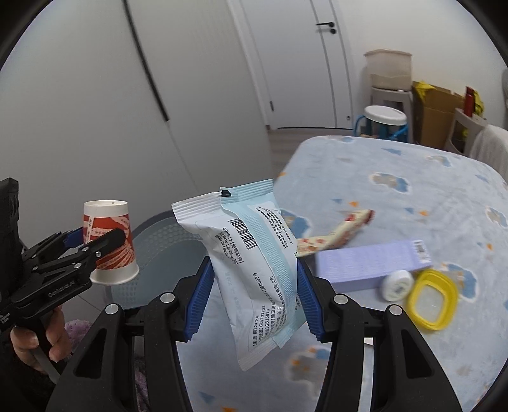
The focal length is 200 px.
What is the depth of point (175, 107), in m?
0.492
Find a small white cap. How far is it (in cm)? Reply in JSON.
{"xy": [396, 285], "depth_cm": 15.8}
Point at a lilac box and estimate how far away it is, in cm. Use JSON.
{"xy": [371, 264], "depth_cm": 18.4}
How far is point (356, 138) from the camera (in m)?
0.473
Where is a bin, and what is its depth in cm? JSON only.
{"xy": [165, 250], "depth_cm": 44.3}
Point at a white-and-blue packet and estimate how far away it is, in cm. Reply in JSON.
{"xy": [254, 263], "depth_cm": 9.6}
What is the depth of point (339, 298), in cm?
7.2
